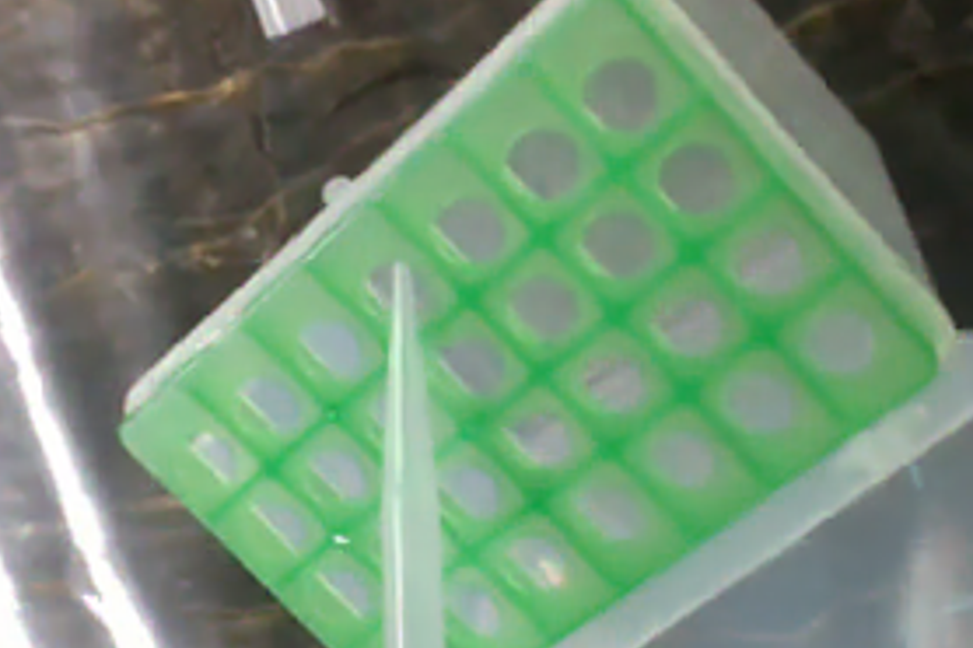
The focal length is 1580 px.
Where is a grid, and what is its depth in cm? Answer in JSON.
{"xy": [680, 331], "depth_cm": 25.9}
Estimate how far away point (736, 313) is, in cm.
25.6
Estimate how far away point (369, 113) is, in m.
0.391
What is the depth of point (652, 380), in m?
0.263
